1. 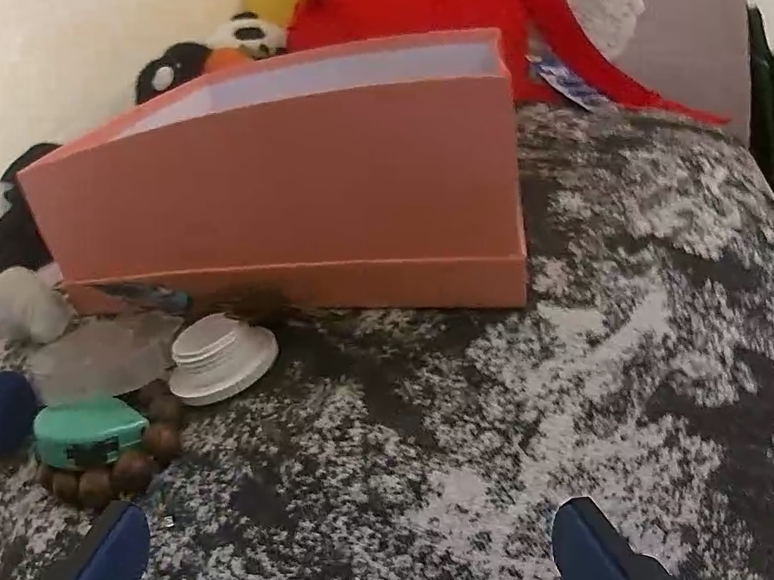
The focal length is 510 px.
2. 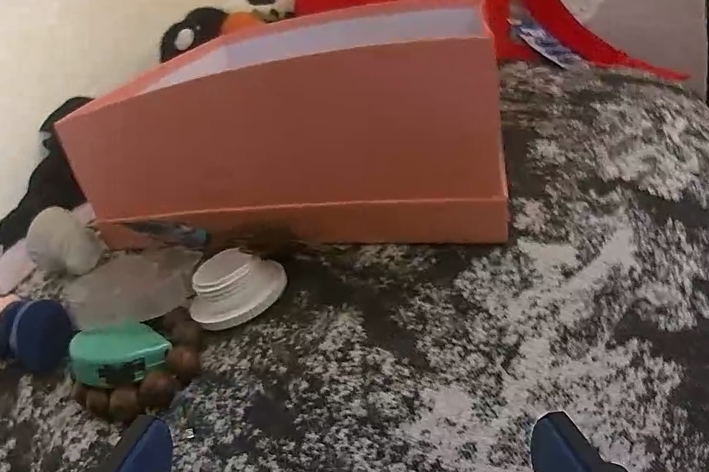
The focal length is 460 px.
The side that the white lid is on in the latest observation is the left.
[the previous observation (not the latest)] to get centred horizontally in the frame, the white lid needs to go right.
